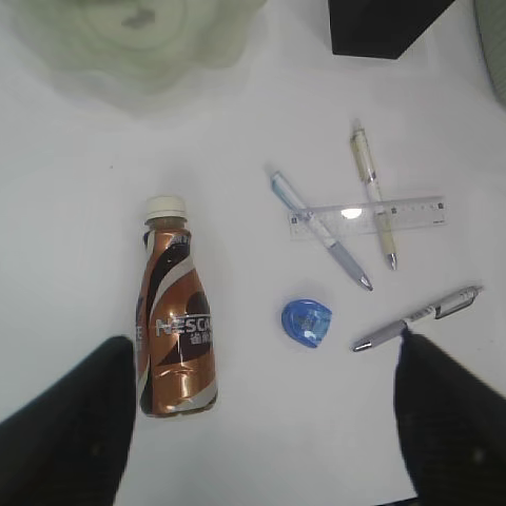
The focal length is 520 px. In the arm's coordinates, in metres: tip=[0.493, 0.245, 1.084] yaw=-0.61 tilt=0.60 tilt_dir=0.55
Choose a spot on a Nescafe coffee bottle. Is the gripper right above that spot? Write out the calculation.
Nescafe coffee bottle: at (176, 315)
Where the gripper would land: (163, 340)
Offset right in the image ≈ 0.009 m
Offset up in the image ≈ 0.017 m
Image right, in the arm's axes = (cos(yaw), sin(yaw)) = (cos(-0.61), sin(-0.61)) = (0.820, -0.573)
Image up, in the arm's axes = (-sin(yaw), cos(yaw)) = (0.573, 0.820)
Move = offset right × image right + offset up × image up = 0.009 × (0.820, -0.573) + 0.017 × (0.573, 0.820) = (0.017, 0.009) m
Target = tip + move = (0.493, 0.245) + (0.017, 0.009) = (0.510, 0.254) m
Length of the move = √(0.017² + 0.009²) = 0.019 m
Lined up (within 0.02 m)? 0.019 < 0.02, so yes
